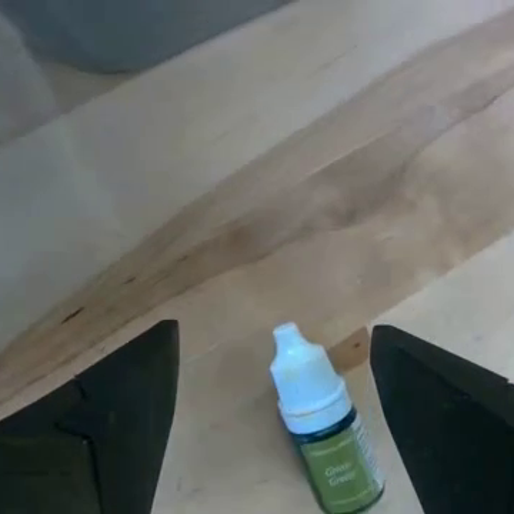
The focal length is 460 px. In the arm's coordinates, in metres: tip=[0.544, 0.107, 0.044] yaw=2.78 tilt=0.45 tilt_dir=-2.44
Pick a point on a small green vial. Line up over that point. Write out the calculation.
Small green vial: pixel (324, 427)
Going straight down, the gripper lands at: (260, 334)
Error right in the picture ≈ 0.012 m
Error up in the picture ≈ -0.021 m
Picture right, in the arm's axes = (cos(yaw), sin(yaw)) = (cos(2.78), sin(2.78)) = (-0.935, 0.354)
Picture up, in the arm's axes = (-sin(yaw), cos(yaw)) = (-0.354, -0.935)
Move = error right · picture right + error up · picture up = 0.012 · (-0.935, 0.354) + (-0.021) · (-0.354, -0.935) = (-0.004, 0.024) m
Goal = tip + move = (0.544, 0.107) + (-0.004, 0.024) = (0.540, 0.131) m
Length of the move = √((-0.004)² + 0.024²) = 0.024 m
Lined up before the move (within 0.02 m)? 0.024 ≥ 0.02, so no
